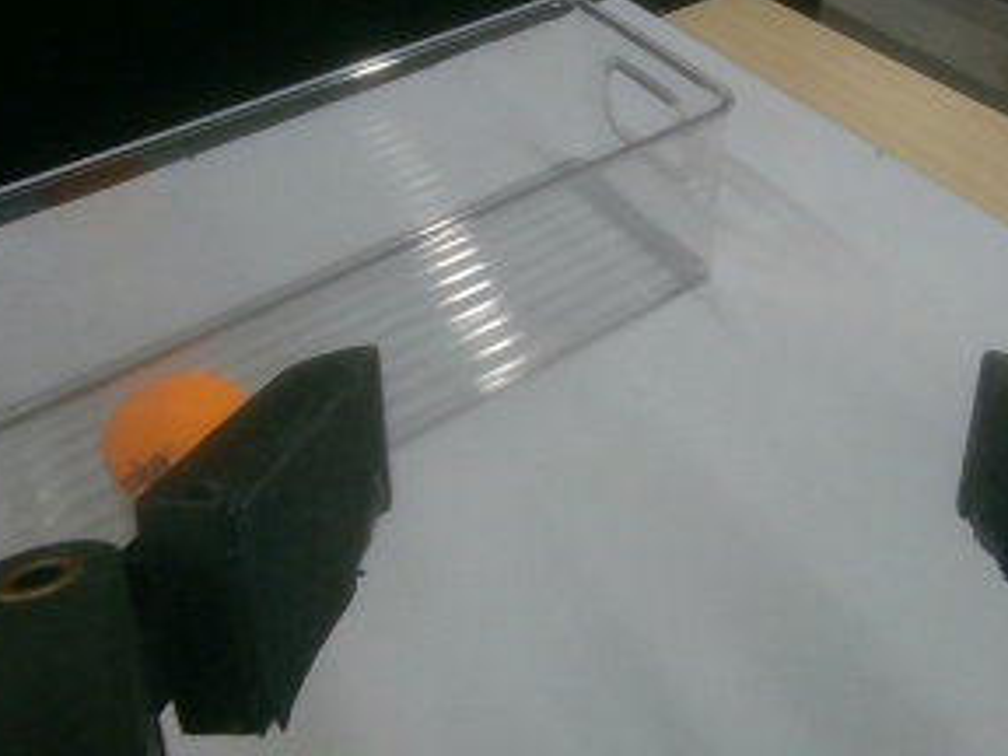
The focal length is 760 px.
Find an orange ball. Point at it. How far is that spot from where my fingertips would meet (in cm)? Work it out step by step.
Where the fingertips would meet: pixel (664, 380), depth ~ 11.2 cm
Orange ball: pixel (169, 414), depth ~ 18.9 cm
Ahead = object depth - fingertip depth = 18.9 - 11.2 = 7.7 cm
Right of the fingertips ~ -11.7 cm
Down from the fingertips ~ 1.3 cm
Total distance = sqrt(ahead**2 + right**2 + down**2) = sqrt(7.7**2 + (-11.7)**2 + 1.3**2) = 14.1 cm
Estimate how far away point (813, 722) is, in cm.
18.3
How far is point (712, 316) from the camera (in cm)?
27.1
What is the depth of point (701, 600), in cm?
20.5
